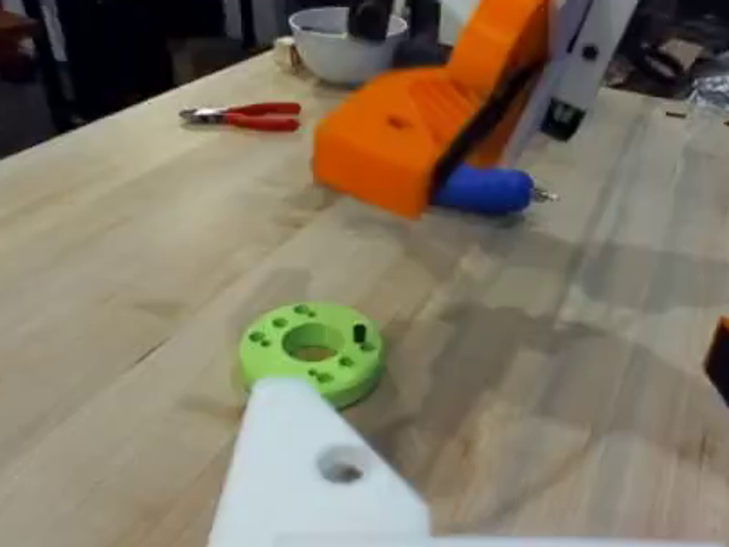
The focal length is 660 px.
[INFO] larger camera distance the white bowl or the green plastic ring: The white bowl
